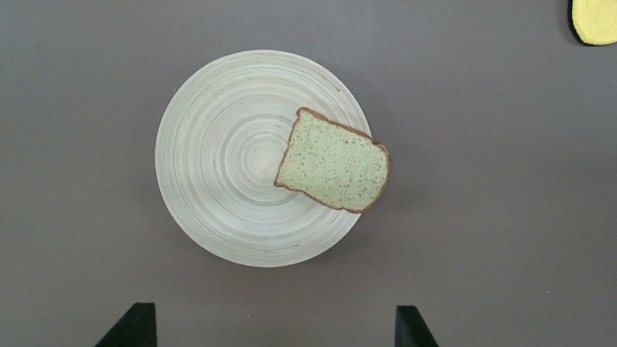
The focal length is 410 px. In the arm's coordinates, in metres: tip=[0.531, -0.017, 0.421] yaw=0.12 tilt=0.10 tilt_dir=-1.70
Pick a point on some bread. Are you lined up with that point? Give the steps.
Bread: pixel (334, 163)
Where the gripper would land: (303, 152)
Error right in the picture: about 0.042 m
Error up in the picture: about -0.014 m
Picture right, in the arm's axes = (cos(yaw), sin(yaw)) = (cos(0.12), sin(0.12)) = (0.993, 0.120)
Picture up, in the arm's axes = (-sin(yaw), cos(yaw)) = (-0.120, 0.993)
Move = error right * picture right + error up * picture up = 0.042 * (0.993, 0.120) + (-0.014) * (-0.120, 0.993) = (0.043, -0.009) m
Goal = tip + move = (0.531, -0.017) + (0.043, -0.009) = (0.574, -0.026) m
Distance to move = sqrt(0.043^2 + (-0.009)^2) = 0.044 m
Lined up (within 0.02 m)? 0.044 >= 0.02, so no
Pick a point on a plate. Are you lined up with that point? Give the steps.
Plate: pixel (227, 123)
Where the gripper would land: (303, 152)
Error right in the picture: about -0.105 m
Error up in the picture: about 0.038 m
Picture right, in the arm's axes = (cos(yaw), sin(yaw)) = (cos(0.12), sin(0.12)) = (0.993, 0.120)
Picture up, in the arm's axes = (-sin(yaw), cos(yaw)) = (-0.120, 0.993)
Move = error right * picture right + error up * picture up = -0.105 * (0.993, 0.120) + 0.038 * (-0.120, 0.993) = (-0.109, 0.025) m
Goal = tip + move = (0.531, -0.017) + (-0.109, 0.025) = (0.422, 0.008) m
Distance to move = sqrt((-0.109)^2 + 0.025^2) = 0.112 m
Lined up (within 0.02 m)? 0.112 >= 0.02, so no
